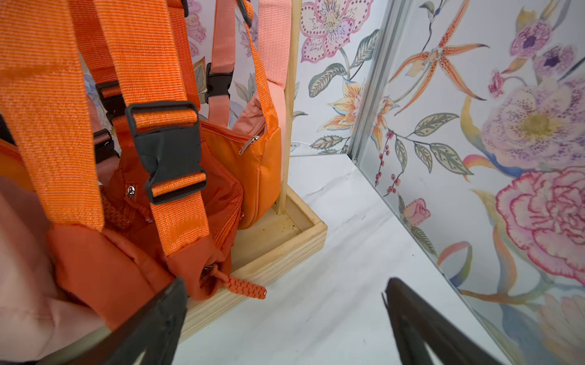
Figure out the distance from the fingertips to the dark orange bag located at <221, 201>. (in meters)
0.225 m
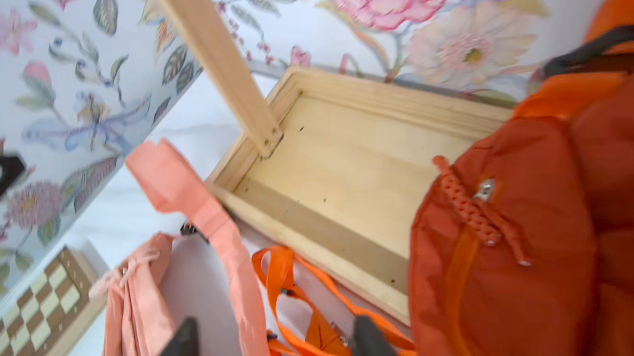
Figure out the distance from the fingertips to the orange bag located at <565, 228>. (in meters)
0.252 m
